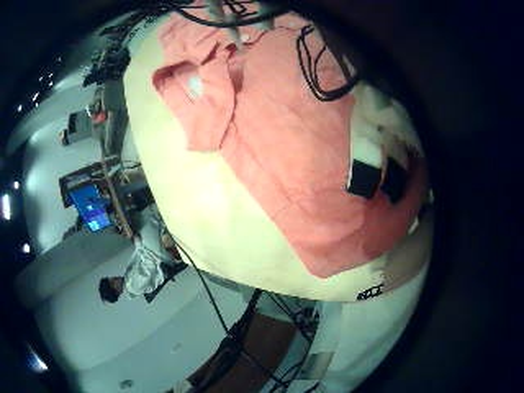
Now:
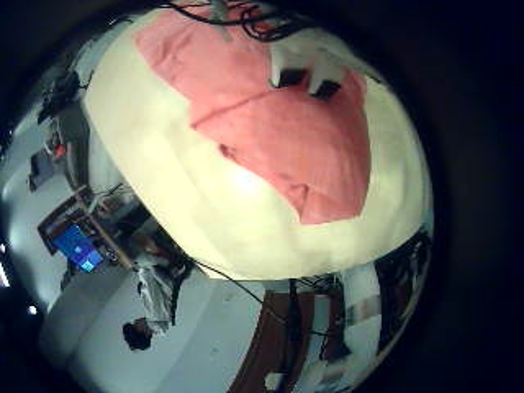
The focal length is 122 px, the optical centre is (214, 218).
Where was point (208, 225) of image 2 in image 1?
[182, 197]
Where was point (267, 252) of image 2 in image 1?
[228, 242]
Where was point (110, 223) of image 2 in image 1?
[125, 192]
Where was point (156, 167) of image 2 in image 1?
[155, 138]
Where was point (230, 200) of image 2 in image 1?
[197, 171]
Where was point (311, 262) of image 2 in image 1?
[276, 273]
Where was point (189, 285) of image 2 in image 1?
[180, 277]
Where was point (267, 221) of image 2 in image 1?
[227, 200]
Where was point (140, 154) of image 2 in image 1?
[148, 127]
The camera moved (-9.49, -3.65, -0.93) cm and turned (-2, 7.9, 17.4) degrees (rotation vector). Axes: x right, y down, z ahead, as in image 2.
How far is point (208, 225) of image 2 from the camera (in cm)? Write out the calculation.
Match in image 1: (182, 197)
Lens distortion: small
Corrected for the turn = (182, 197) rotated by (2, -7.9, -17.4) degrees = (157, 205)
Disparity in x = 157 - 208 = -51 px
Pixels from centre = 157 - 214 = -57 px
Depth = (focal length × move right - pixels from centre × move ahead) / disparity = (122 × (-9.49) - (-57) × (-0.93)) / (-51) = (-1157.78 - 53.01) / (-51) = -1210.79 / (-51) = 23.7 cm
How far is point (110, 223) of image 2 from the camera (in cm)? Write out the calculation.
Match in image 1: (125, 192)
Lens distortion: too large to triangulate
Estimated depth ≈ 75.7 cm
